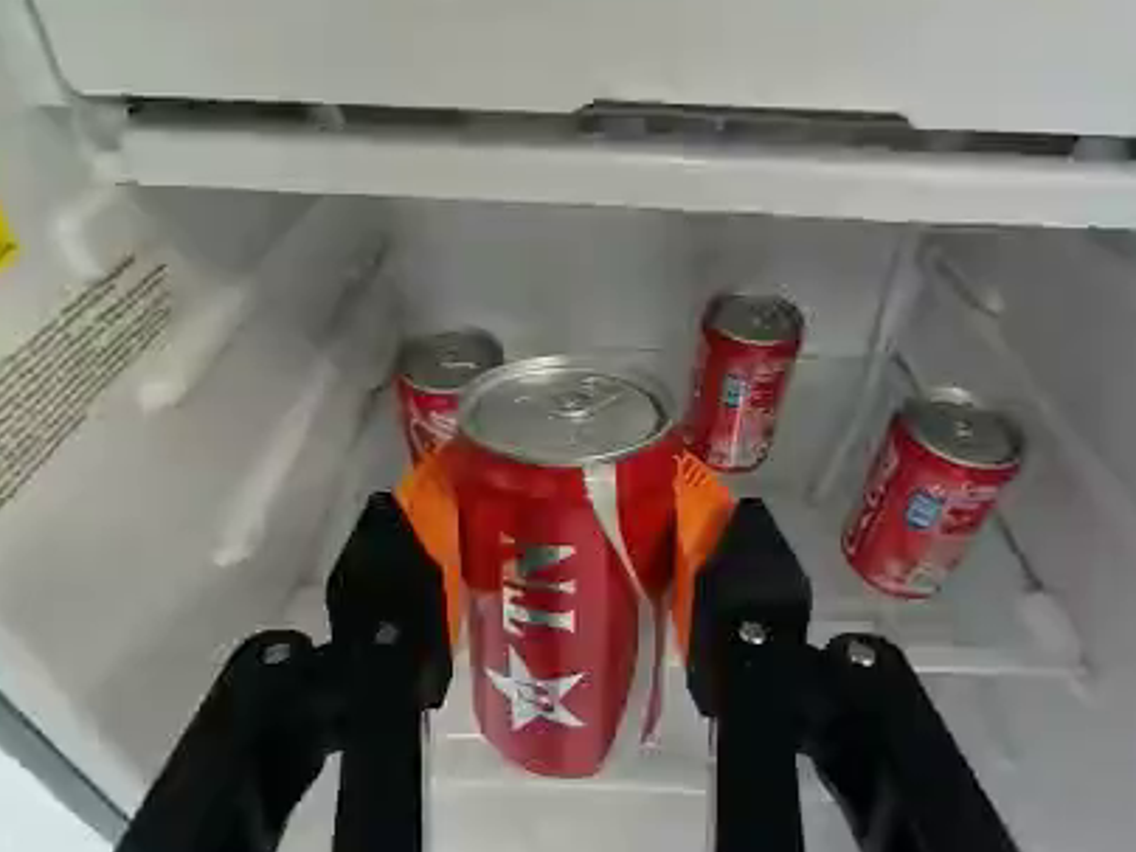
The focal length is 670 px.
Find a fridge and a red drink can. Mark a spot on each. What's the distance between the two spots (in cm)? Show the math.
Fridge: pixel (57, 288), depth ~ 17.8 cm
Red drink can: pixel (440, 364), depth ~ 33.9 cm
Difference across the image ~ 7.3 cm
Depth difference = 33.9 - 17.8 = 16.1 cm
Straight-line distance = sqrt(difference across the image**2 + depth difference**2) = sqrt(7.3**2 + 16.1**2) = 17.7 cm
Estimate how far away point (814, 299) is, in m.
0.513
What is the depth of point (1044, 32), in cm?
15.4
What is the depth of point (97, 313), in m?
0.193
